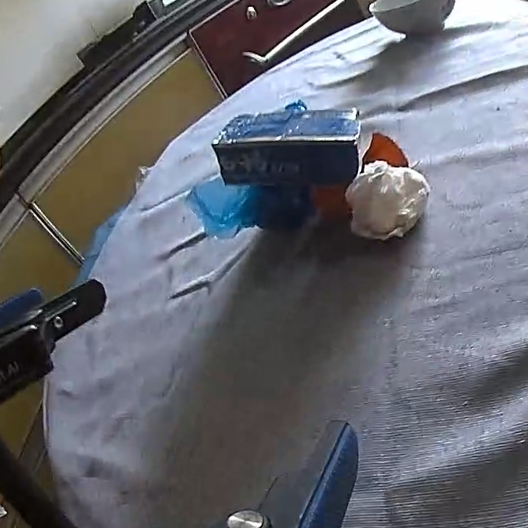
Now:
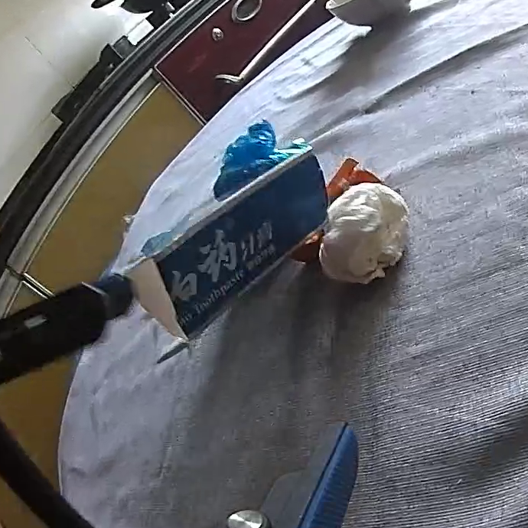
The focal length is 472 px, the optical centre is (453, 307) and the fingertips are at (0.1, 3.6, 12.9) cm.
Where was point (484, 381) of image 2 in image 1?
[491, 328]
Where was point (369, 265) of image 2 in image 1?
[389, 226]
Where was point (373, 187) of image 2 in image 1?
[401, 169]
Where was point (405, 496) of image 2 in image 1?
[417, 413]
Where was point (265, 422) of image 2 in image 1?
[281, 350]
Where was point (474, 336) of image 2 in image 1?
[485, 295]
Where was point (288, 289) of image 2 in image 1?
[311, 238]
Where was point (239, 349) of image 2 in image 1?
[259, 287]
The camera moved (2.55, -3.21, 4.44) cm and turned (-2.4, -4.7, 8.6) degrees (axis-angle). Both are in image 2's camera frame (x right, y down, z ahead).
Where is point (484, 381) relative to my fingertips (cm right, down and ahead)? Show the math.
In image 1: (491, 328)
Lens distortion: small
Corrected for the turn = (491, 328) rotated by (2.4, 4.7, -8.6) degrees = (531, 299)
Parallax in y = 299 - 381 = -82 px
Pixels from centre = 299 - 307 = -8 px
Depth = (focal length * move down - pixels from centre * move ahead) / parallax = (472 * (-3.21) - (-8) * 4.44) / (-82) = (-1515.12 - (-35.52)) / (-82) = -1479.6 / (-82) = 18.0 cm
Right of the camera = (x - centre x) * depth / focal length = (484 - 453) * 18.0 / 472 = 1.2 cm
Down from the camera = (y - centre y) * depth / focal length = (381 - 307) * 18.0 / 472 = 2.8 cm
Offset = (right, down, depth) - fingertips = (1.2, 2.8, 18.0) - (0.1, 3.6, 12.9) = (1.1, -0.8, 5.1) cm
If I closed now, would that point be between the fingertips? no
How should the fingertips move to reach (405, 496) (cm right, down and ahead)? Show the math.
In image 1: (417, 413)
Lens distortion: too large to triangulate
Depth: about 17.0 cm
Right of the camera: about -1.8 cm
Down from the camera: about 7.2 cm
Offset = (right, down, depth) - fingertips = (-1.8, 7.2, 17.0) - (0.1, 3.6, 12.9) = (-1.9, 3.6, 4.1) cm
If I closed now, would that point be between the fingertips? no
